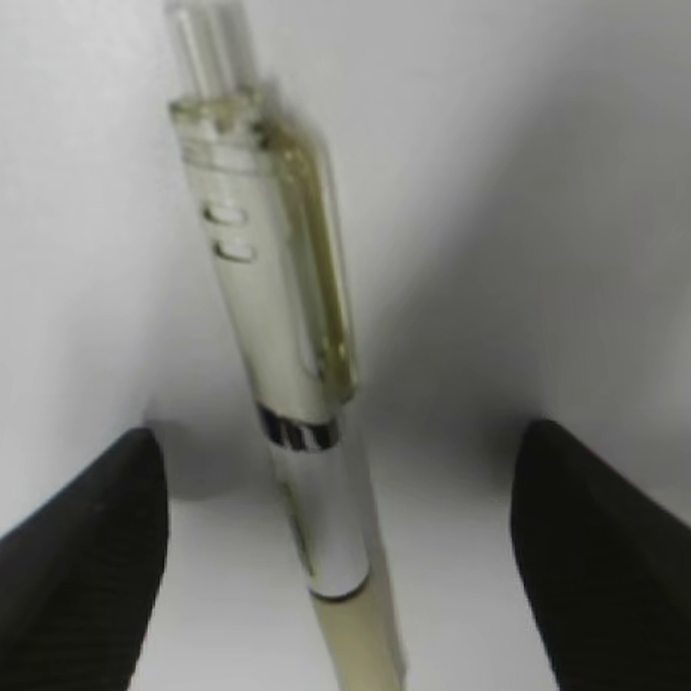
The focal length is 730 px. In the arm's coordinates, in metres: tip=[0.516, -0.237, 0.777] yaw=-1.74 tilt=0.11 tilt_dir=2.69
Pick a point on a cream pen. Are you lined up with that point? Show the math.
Cream pen: at (294, 373)
Where the gripper would land: (342, 484)
Error right in the picture ≈ -0.008 m
Error up in the picture ≈ 0.026 m
Picture right, in the arm's axes = (cos(yaw), sin(yaw)) = (cos(-1.74), sin(-1.74)) = (-0.168, -0.986)
Picture up, in the arm's axes = (-sin(yaw), cos(yaw)) = (0.986, -0.168)
Move = error right * picture right + error up * picture up = -0.008 * (-0.168, -0.986) + 0.026 * (0.986, -0.168) = (0.027, 0.004) m
New position = tip + move = (0.516, -0.237) + (0.027, 0.004) = (0.543, -0.233) m
Length of the move = sqrt(0.027^2 + 0.004^2) = 0.027 m
Lined up (within 0.02 m)? 0.027 >= 0.02, so no
